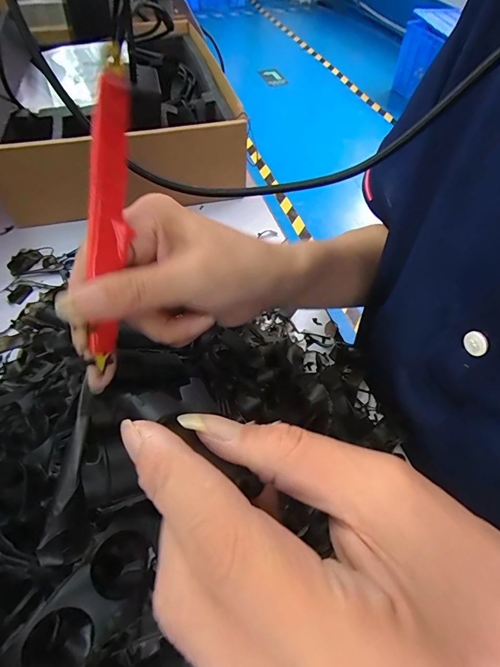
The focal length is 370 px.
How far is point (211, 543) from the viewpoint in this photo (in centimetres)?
7.5

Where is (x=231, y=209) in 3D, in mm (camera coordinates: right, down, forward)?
(-22, -146, 437)

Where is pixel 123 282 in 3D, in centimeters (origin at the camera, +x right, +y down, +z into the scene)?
(-5.5, -2.2, 16.0)

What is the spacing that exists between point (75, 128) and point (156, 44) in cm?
19.1

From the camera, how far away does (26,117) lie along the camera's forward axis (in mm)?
412

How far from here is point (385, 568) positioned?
0.084 m

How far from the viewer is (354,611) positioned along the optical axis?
0.212 feet

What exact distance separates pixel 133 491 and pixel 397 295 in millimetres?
199

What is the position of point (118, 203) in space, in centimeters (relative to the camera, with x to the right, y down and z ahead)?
(-5.7, -5.7, 16.2)

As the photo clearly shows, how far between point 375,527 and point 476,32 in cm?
23.5

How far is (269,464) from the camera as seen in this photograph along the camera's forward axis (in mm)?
99

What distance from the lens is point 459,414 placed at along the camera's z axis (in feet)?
0.630

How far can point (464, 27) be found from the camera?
0.201 m

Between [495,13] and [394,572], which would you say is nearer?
[394,572]

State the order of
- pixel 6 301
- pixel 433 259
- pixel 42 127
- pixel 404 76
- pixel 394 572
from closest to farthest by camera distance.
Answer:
1. pixel 394 572
2. pixel 433 259
3. pixel 6 301
4. pixel 42 127
5. pixel 404 76

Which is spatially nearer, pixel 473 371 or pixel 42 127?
pixel 473 371

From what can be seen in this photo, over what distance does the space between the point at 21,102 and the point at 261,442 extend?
51.0 cm

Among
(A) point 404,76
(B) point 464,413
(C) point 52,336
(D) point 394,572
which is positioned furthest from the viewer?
(A) point 404,76

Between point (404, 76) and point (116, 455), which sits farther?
point (404, 76)

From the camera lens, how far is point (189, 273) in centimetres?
16.6

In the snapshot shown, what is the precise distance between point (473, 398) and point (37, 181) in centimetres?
43.1

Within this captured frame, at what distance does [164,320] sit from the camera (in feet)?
0.600

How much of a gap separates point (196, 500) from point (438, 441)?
174 millimetres
